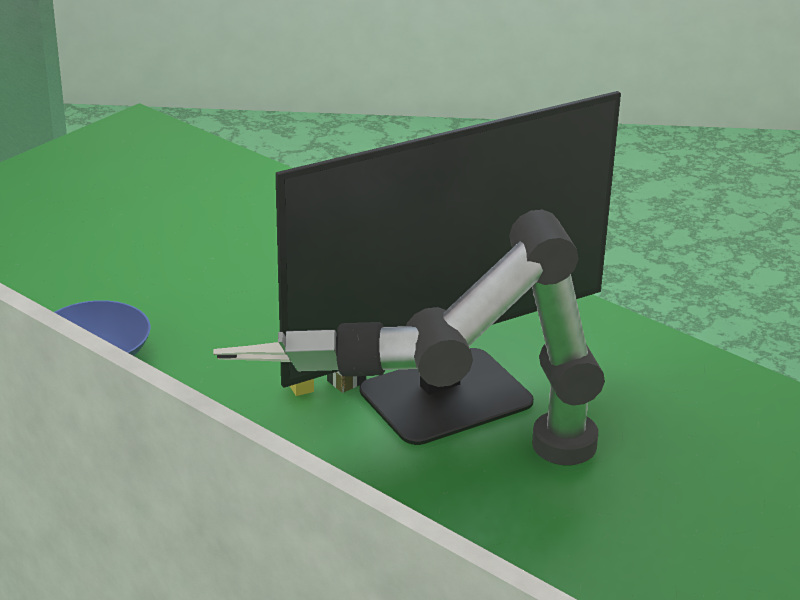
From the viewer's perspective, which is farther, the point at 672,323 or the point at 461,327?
the point at 672,323

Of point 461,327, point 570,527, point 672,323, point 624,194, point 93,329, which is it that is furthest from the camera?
point 624,194

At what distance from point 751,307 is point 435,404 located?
5.982 feet

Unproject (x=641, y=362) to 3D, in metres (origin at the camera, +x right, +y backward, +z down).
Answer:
(0.370, -2.426, 0.096)

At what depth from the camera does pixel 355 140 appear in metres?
4.671

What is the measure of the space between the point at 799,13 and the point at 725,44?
0.226 m

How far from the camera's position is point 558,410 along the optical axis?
7.161 feet

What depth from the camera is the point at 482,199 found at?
2183mm

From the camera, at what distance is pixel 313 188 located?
202.9cm

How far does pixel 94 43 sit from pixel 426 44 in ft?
3.261

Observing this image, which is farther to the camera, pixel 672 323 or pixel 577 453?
pixel 672 323

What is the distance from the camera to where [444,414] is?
90.04 inches

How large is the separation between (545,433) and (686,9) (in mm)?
2673

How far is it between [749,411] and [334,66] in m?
2.665

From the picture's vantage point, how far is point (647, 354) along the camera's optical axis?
8.023 ft

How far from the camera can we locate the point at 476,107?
15.726 ft

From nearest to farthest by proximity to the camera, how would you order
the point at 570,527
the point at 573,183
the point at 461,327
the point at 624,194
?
the point at 461,327 < the point at 570,527 < the point at 573,183 < the point at 624,194

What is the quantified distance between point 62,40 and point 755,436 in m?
3.056

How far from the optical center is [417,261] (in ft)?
7.144

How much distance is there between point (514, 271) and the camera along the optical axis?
200.6 cm

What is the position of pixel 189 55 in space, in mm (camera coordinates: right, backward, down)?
(-631, -4746, -733)

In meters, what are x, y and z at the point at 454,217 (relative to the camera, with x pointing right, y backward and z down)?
(0.075, -2.173, -0.113)
